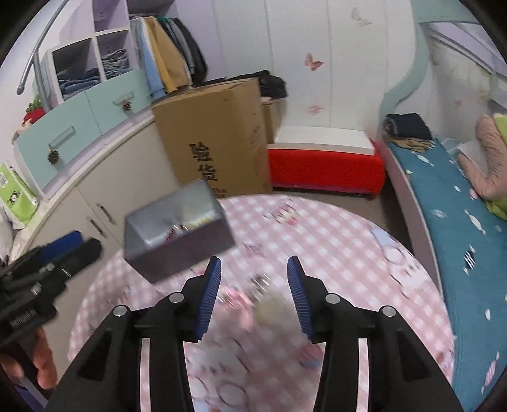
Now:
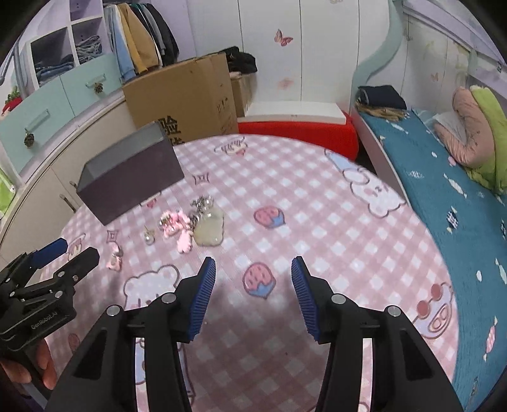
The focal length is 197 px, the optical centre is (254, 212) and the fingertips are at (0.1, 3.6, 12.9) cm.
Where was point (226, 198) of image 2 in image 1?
[281, 278]
